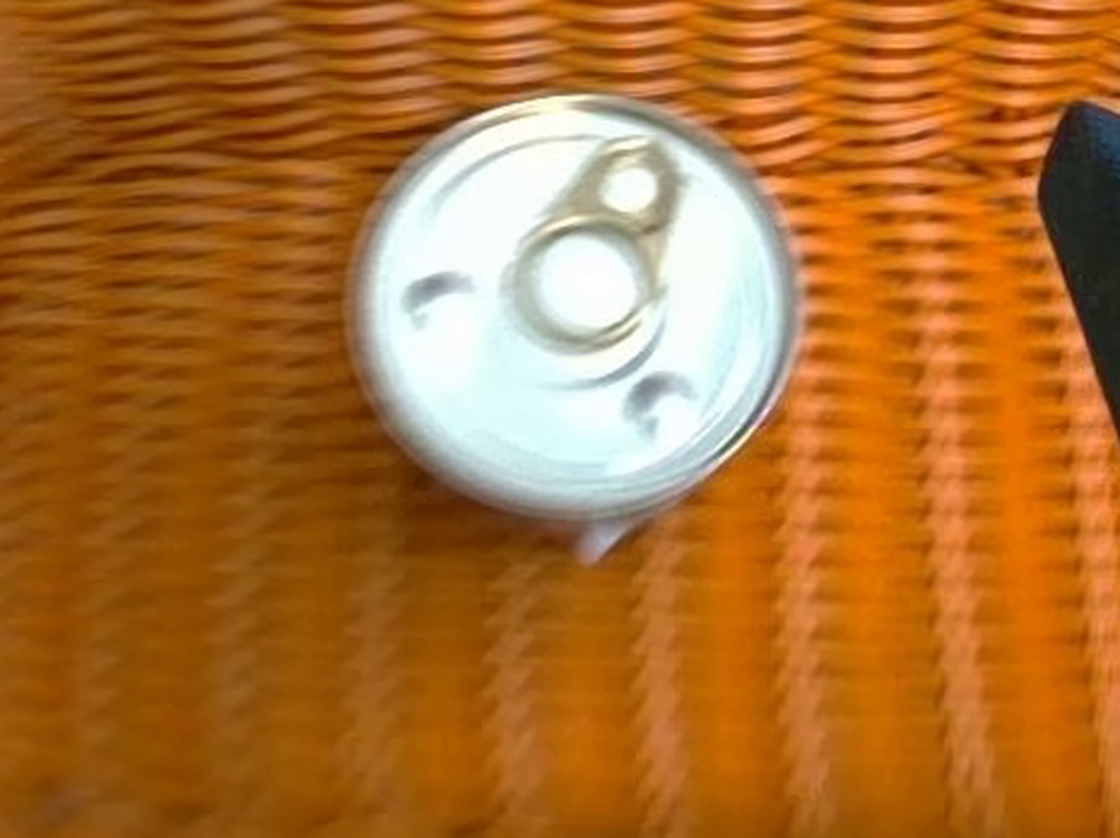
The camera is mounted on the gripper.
Q: Quick check: width of the tin (inches)? Format: JSON
A: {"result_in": 2.8}
Q: What's the z-distance of the tin from the camera (inches)? Format: JSON
A: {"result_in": 9.6}
